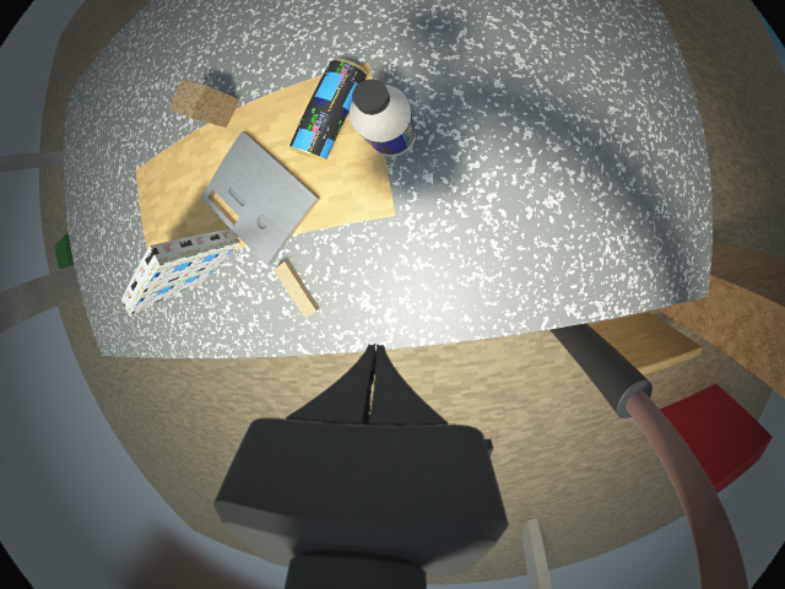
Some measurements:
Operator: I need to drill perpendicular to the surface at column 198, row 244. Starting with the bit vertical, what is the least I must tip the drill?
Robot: Approx. 90 deg.
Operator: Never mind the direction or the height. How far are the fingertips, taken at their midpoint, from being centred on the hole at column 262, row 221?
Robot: Approx. 217 millimetres.
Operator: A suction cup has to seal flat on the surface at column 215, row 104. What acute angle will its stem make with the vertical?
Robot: Approx. 90 deg.
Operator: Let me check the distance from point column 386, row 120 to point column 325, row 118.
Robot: Approx. 114 millimetres.
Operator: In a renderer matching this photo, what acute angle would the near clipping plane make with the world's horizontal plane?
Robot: Approx. 19 deg.
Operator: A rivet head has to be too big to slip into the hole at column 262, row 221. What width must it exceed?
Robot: Approx. 21 millimetres.
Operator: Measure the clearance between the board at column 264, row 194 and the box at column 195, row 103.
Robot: Approx. 43 millimetres.
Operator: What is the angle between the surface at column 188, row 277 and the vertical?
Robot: Approx. 0 deg.
